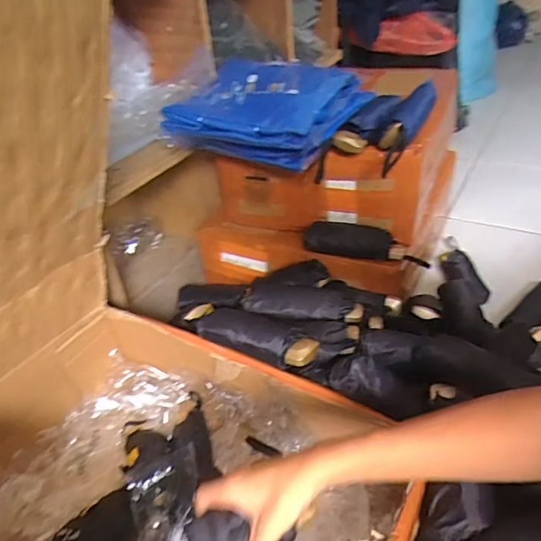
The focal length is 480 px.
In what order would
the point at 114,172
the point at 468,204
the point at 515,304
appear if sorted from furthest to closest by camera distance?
the point at 468,204 > the point at 515,304 > the point at 114,172

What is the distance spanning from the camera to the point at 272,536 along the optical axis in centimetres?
42.8

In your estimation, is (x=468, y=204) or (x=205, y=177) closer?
(x=205, y=177)

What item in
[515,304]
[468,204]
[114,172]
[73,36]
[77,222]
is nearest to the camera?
[73,36]

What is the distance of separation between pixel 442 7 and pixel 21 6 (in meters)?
1.304

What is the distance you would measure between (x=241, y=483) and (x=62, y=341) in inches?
15.65

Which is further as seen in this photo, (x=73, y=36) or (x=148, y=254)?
(x=148, y=254)

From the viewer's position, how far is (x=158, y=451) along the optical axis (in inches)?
26.19

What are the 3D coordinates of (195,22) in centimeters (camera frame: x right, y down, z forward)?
(-12.7, -41.9, 81.1)

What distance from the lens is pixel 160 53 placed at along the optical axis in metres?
0.885

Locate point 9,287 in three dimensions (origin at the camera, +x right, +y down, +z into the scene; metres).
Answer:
(-0.311, 0.021, 0.571)

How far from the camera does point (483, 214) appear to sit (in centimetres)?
149.8

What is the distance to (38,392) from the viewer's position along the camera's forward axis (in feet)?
2.326

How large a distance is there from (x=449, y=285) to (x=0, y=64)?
779 millimetres

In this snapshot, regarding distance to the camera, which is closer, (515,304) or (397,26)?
(515,304)

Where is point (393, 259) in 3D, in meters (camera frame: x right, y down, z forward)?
(0.201, -0.017, 0.784)

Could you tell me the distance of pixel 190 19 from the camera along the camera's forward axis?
31.76 inches

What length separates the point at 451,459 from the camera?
0.402m

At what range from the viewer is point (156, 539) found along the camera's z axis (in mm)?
605

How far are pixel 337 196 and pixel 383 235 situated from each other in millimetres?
102

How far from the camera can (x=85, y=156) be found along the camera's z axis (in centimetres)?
54.3

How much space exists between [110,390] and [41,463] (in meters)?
0.143

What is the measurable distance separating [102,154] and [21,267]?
165 millimetres
